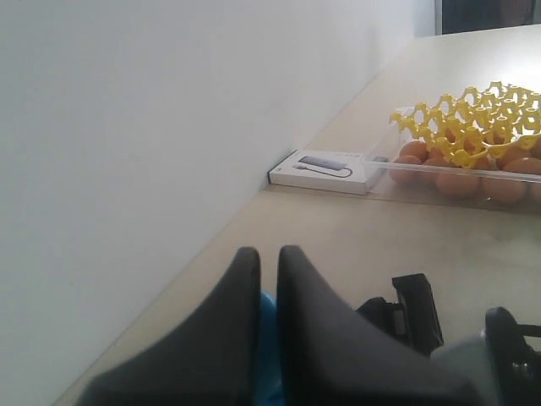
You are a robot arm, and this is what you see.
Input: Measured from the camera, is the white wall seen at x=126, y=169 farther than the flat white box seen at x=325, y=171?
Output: No.
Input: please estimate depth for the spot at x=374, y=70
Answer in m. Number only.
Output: 1.056
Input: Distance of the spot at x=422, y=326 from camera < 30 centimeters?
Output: Yes.
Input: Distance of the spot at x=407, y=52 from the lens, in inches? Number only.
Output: 48.2
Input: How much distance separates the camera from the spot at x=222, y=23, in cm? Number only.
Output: 53.8
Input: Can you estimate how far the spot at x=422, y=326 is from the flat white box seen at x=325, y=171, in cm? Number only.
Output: 45.0
